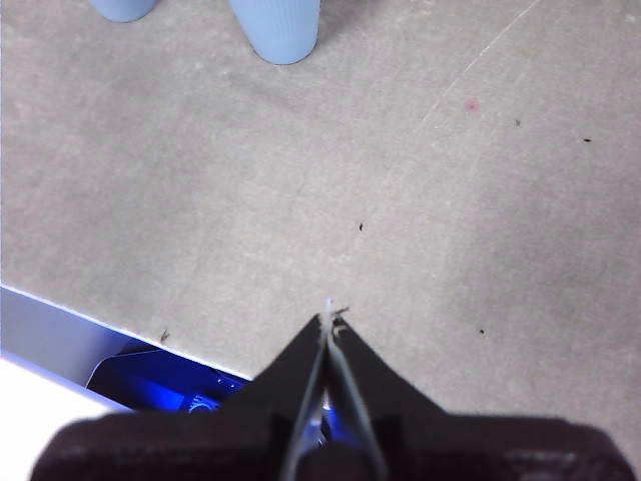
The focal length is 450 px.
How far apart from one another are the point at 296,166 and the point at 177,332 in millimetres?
153

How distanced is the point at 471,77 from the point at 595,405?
25.7 centimetres

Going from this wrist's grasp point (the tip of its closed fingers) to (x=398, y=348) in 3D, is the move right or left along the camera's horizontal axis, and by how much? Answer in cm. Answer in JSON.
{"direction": "right", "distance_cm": 4.9}

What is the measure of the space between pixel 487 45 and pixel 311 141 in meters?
0.164

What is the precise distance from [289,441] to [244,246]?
275mm

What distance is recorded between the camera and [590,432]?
5.7 centimetres

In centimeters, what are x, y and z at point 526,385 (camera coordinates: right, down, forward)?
(13.4, 9.9, 30.7)

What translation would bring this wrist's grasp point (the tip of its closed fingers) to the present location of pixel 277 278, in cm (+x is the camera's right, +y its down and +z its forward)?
(-3.7, 0.3, 20.0)

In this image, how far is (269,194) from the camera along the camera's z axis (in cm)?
35.0

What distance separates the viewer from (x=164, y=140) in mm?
366

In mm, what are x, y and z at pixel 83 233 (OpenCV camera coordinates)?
(-188, -4, 349)

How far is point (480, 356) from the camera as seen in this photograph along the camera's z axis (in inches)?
12.32

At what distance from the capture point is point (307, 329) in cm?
11.7

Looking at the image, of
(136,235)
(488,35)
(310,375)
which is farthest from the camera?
(488,35)

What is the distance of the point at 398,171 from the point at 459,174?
46 mm

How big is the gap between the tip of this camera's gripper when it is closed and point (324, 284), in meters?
0.198

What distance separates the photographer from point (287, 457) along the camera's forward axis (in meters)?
0.072

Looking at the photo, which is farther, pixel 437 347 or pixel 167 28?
pixel 167 28

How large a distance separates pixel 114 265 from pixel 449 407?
0.862 feet

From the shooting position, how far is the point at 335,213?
344 mm

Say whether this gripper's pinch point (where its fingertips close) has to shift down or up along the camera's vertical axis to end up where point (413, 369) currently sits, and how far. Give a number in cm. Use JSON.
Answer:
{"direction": "down", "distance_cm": 6.5}

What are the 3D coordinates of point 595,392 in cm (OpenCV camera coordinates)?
(17.9, 10.3, 30.4)

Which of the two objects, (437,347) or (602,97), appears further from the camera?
(602,97)

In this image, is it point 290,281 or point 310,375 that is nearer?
point 310,375

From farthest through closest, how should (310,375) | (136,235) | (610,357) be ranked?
(136,235)
(610,357)
(310,375)

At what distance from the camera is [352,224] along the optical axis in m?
0.341

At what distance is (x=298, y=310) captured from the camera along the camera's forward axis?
0.327m
